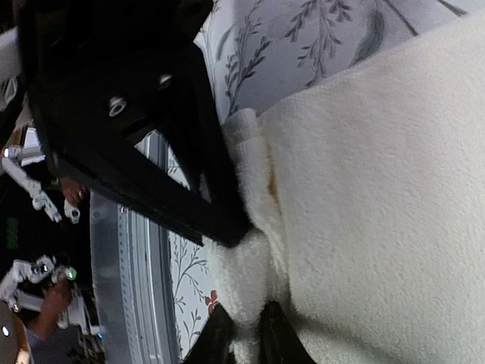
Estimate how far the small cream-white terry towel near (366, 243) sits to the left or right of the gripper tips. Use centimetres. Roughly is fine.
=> Right 4 centimetres.
